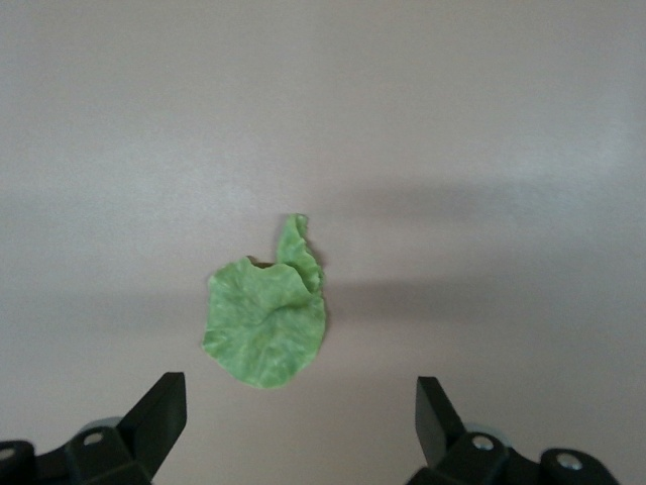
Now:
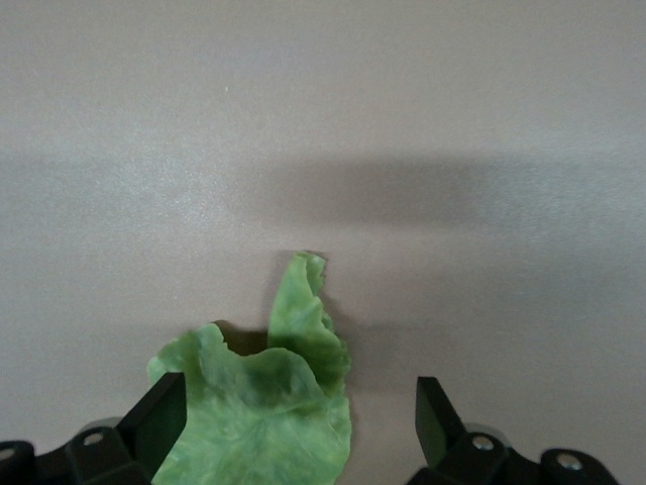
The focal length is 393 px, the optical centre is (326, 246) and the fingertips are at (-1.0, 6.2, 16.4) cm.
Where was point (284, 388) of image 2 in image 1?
[285, 288]
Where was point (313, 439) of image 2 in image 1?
[303, 321]
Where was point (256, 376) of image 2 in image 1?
[270, 282]
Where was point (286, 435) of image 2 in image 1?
[287, 322]
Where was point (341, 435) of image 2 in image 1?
[319, 320]
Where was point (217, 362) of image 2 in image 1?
[247, 277]
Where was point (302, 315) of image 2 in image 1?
[294, 248]
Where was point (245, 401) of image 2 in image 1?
[264, 298]
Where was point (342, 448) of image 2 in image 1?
[320, 326]
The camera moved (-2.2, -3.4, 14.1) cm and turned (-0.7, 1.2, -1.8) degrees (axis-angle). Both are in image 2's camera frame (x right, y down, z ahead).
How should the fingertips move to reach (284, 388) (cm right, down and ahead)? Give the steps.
Same point in image 1: (285, 288)
Lens distortion: small
Without the rotation = (285, 288) rotated by (0.7, -1.2, 1.8) degrees = (275, 282)
Disparity in y = 282 - 388 = -106 px
Pixels from centre = 282 - 246 = 36 px
Depth = (focal length · move down - pixels from centre · move ahead) / disparity = (393 · (-3.4) - 36 · 14.1) / (-106) = (-1336.2 - 507.6) / (-106) = -1843.8 / (-106) = 17.4 cm
Right of the camera = (x - centre x) · depth / focal length = (284 - 326) · 17.4 / 393 = -1.9 cm
Down from the camera = (y - centre y) · depth / focal length = (388 - 246) · 17.4 / 393 = 6.3 cm
Offset = (right, down, depth) - fingertips = (-1.9, 6.3, 17.4) - (-1.0, 6.2, 16.4) = (-0.9, 0.1, 1.0) cm
Between the fingers? maybe
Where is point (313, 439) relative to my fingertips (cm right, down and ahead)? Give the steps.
Same point in image 1: (303, 321)
Lens distortion: small
Without the rotation = (303, 321) rotated by (0.7, -1.2, 1.8) degrees = (293, 315)
Disparity in y = 315 - 439 = -124 px
Pixels from centre = 315 - 246 = 69 px
Depth = (focal length · move down - pixels from centre · move ahead) / disparity = (393 · (-3.4) - 69 · 14.1) / (-124) = (-1336.2 - 972.9) / (-124) = -2309.1 / (-124) = 18.6 cm
Right of the camera = (x - centre x) · depth / focal length = (313 - 326) · 18.6 / 393 = -0.6 cm
Down from the camera = (y - centre y) · depth / focal length = (439 - 246) · 18.6 / 393 = 9.1 cm
Offset = (right, down, depth) - fingertips = (-0.6, 9.1, 18.6) - (-1.0, 6.2, 16.4) = (0.4, 2.9, 2.2) cm
Between the fingers? no
